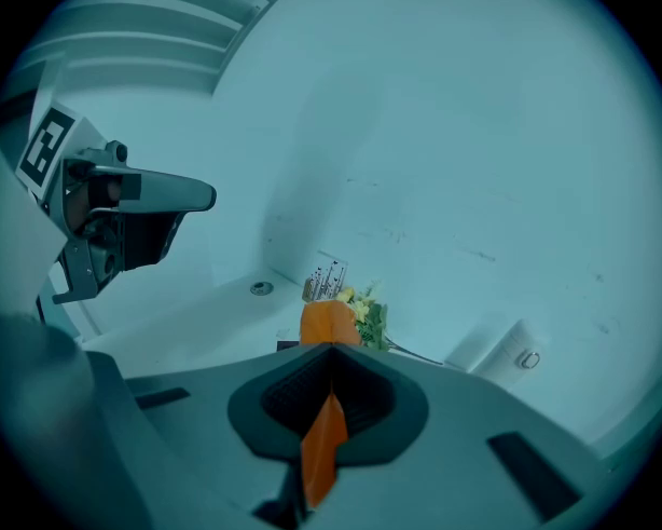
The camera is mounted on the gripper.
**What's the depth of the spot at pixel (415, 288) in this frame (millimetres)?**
The depth is 289 mm.

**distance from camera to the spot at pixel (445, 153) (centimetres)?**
The spot at pixel (445, 153) sits about 19.6 cm away.

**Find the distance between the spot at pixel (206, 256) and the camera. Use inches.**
The depth is 21.0 in.

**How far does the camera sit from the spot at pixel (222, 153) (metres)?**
Approximately 0.486 m.

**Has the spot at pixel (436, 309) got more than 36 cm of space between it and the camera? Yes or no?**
no

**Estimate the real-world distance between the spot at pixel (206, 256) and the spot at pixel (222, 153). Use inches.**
approx 15.8 in

